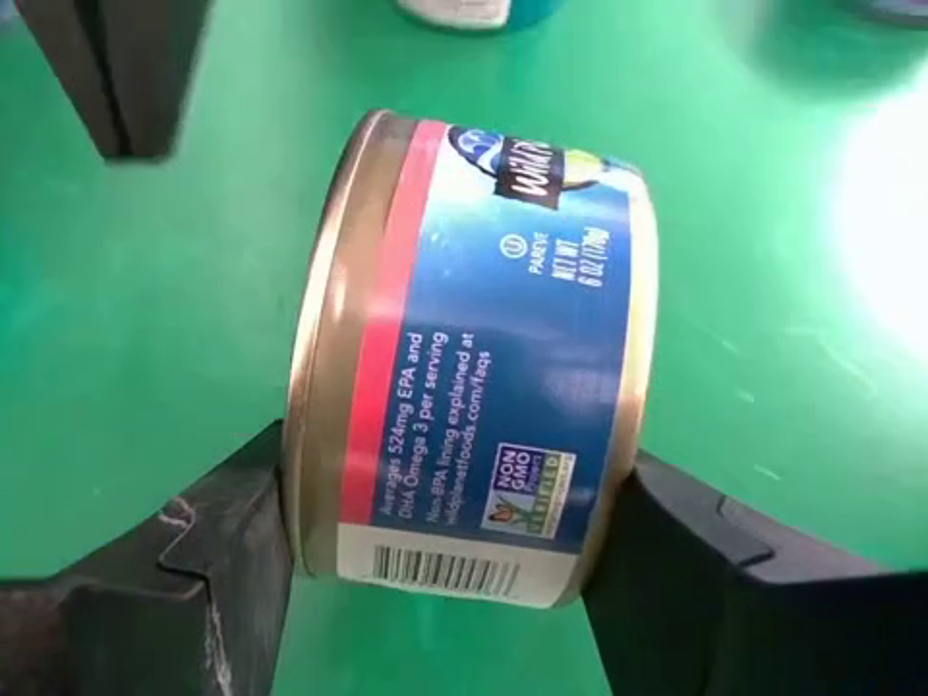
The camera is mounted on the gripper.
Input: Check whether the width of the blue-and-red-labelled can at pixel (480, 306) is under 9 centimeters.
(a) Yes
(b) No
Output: (a) Yes
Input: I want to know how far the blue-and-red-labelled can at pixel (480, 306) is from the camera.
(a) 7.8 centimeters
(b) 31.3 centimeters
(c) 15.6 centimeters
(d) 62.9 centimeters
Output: (a) 7.8 centimeters
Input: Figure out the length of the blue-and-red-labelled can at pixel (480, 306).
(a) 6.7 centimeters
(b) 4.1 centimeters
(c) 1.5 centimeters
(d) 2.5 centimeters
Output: (a) 6.7 centimeters
